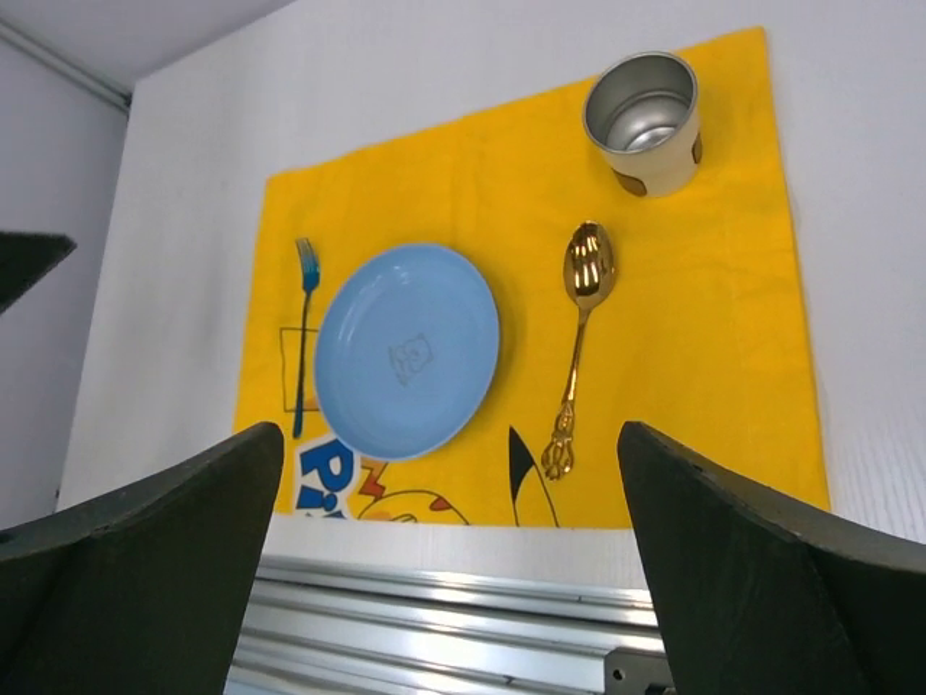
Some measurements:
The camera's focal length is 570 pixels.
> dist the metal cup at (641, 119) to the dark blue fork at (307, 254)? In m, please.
approx. 0.372 m
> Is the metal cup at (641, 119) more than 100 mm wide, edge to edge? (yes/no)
no
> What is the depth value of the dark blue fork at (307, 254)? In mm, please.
approx. 628 mm
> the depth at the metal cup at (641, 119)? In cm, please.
approx. 43.7 cm
